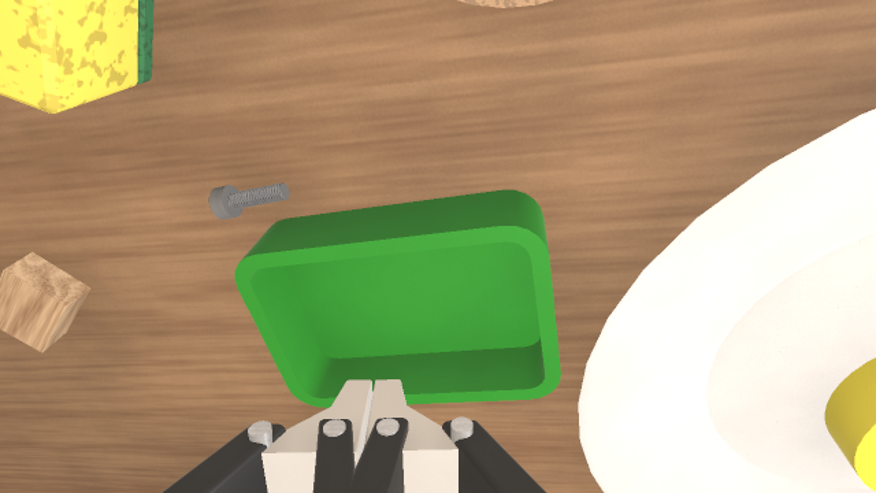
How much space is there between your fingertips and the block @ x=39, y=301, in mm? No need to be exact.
166
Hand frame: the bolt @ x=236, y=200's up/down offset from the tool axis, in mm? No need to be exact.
37 up
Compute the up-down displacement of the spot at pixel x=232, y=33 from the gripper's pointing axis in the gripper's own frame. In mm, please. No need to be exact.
89 up
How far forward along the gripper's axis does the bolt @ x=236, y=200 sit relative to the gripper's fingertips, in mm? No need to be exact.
61
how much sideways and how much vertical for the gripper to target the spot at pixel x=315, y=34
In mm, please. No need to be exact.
19 left / 89 up
